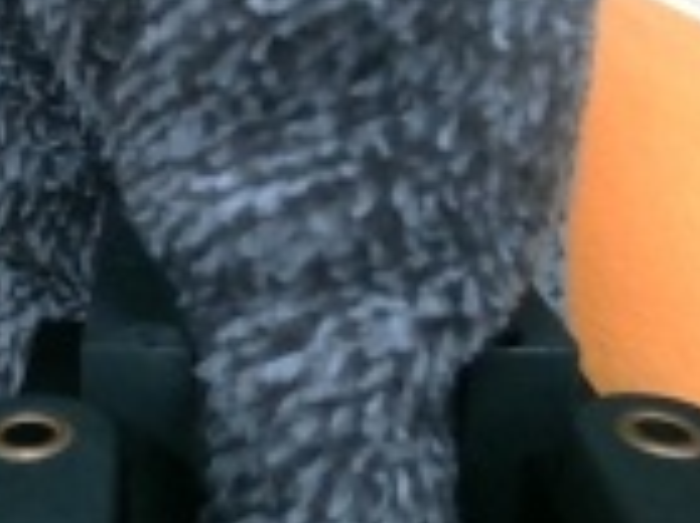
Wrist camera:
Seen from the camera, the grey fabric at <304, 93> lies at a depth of sixty-seven millimetres.
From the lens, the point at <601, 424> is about seventy-six millimetres away.
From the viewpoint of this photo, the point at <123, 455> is seventy-two millimetres away.
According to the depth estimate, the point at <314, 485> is seventy-three millimetres from the camera.
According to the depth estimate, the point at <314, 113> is sixty-eight millimetres from the camera.
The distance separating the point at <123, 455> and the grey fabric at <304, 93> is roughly twenty-seven millimetres.
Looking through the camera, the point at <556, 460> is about seventy-five millimetres away.
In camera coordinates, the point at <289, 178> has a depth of sixty-nine millimetres.
